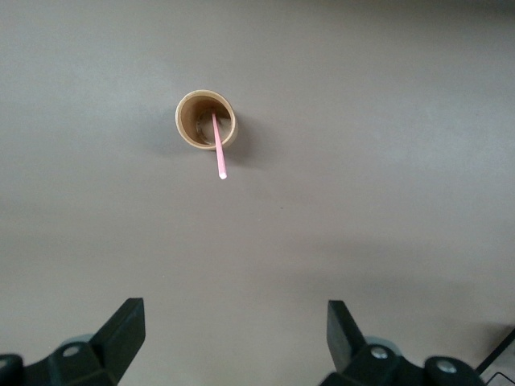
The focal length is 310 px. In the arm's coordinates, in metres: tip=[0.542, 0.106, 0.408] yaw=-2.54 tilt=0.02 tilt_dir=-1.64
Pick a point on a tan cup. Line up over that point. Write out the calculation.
Tan cup: pixel (195, 108)
Going straight down, the gripper lands at: (248, 205)
Offset right in the picture: about -0.076 m
Offset up in the picture: about 0.163 m
Picture right, in the arm's axes = (cos(yaw), sin(yaw)) = (cos(-2.54), sin(-2.54)) = (-0.824, -0.566)
Picture up, in the arm's axes = (-sin(yaw), cos(yaw)) = (0.566, -0.824)
Move = offset right * picture right + offset up * picture up = -0.076 * (-0.824, -0.566) + 0.163 * (0.566, -0.824) = (0.155, -0.091) m
Target = tip + move = (0.542, 0.106) + (0.155, -0.091) = (0.697, 0.015) m
Length of the move = sqrt(0.155^2 + (-0.091)^2) = 0.180 m
Lined up to begin with (within 0.02 m)? 0.180 >= 0.02, so no
